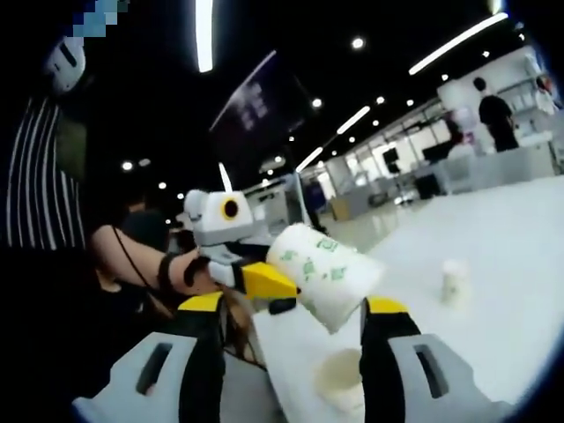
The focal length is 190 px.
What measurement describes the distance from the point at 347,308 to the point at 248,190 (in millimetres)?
6637

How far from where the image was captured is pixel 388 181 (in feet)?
17.83

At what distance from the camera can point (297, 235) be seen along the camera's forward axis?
14.9cm

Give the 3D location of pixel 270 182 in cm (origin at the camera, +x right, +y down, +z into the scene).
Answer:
(-73.4, -106.7, 628.0)

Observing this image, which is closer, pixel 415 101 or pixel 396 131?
pixel 415 101

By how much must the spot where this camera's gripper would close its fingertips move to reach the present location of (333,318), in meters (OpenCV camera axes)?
(0.019, 0.019, -0.011)

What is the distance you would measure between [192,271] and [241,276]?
0.10m

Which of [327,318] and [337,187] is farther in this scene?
[337,187]

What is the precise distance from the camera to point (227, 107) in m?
0.75

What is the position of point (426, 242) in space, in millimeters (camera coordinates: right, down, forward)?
(486, 104, 545)

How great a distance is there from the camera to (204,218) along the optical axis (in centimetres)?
21.1

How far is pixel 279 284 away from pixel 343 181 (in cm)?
617.3

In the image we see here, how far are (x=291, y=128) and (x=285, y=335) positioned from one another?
64.5cm

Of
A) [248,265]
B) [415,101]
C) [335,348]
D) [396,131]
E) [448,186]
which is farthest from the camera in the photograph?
[396,131]

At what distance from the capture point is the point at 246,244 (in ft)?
0.78

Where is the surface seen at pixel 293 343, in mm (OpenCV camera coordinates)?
(5, 305, 366)

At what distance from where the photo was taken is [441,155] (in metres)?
3.64

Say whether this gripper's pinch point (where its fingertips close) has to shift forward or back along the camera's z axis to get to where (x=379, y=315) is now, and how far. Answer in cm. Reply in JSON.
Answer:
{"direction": "back", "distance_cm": 4.8}

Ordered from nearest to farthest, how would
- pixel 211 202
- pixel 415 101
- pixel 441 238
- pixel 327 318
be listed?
pixel 327 318, pixel 211 202, pixel 441 238, pixel 415 101

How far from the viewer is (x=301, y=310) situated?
0.51m

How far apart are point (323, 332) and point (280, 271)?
0.33 m

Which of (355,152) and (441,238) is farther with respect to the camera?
(355,152)

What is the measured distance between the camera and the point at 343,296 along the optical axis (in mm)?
114

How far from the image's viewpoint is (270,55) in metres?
0.49

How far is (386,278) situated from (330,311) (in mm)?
454

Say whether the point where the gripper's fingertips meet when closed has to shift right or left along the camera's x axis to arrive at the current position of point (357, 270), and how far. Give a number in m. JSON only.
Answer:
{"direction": "right", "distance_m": 0.034}

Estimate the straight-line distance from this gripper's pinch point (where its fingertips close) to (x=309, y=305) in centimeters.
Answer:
1.3
